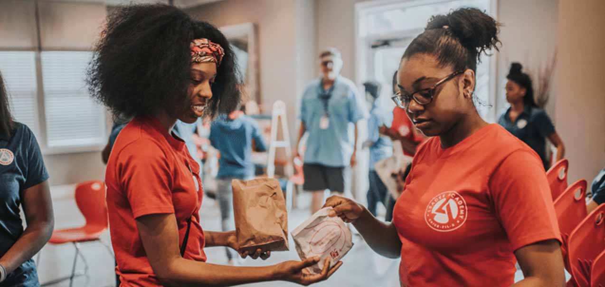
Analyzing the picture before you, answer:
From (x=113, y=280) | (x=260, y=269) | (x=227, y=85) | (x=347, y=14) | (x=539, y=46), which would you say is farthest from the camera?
(x=347, y=14)

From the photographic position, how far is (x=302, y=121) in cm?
543

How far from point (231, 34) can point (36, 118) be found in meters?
3.26

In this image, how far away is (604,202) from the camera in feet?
7.42

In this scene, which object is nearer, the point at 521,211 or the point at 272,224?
the point at 521,211

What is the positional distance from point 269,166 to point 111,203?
17.6ft

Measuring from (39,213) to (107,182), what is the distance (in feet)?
2.06

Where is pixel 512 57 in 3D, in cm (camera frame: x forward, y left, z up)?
(518, -227, 93)

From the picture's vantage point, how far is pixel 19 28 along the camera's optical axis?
7.17m

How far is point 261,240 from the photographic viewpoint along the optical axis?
1362 millimetres

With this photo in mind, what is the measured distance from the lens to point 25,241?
5.28 ft

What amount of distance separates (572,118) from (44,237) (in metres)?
3.99

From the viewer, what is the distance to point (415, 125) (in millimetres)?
1301

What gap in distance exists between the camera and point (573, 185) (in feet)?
6.90

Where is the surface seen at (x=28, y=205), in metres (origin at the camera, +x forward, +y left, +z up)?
(1.67, 0.96, -0.22)

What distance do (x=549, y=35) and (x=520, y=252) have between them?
4.60 meters

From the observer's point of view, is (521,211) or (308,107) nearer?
(521,211)

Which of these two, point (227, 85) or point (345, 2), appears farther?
point (345, 2)

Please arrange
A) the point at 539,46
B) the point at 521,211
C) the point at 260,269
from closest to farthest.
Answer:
1. the point at 521,211
2. the point at 260,269
3. the point at 539,46

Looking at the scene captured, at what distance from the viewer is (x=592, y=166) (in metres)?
3.94

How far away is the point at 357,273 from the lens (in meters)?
3.98

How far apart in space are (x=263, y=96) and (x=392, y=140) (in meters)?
3.69

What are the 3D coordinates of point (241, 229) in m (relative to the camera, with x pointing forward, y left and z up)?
(1.38, 0.18, -0.25)
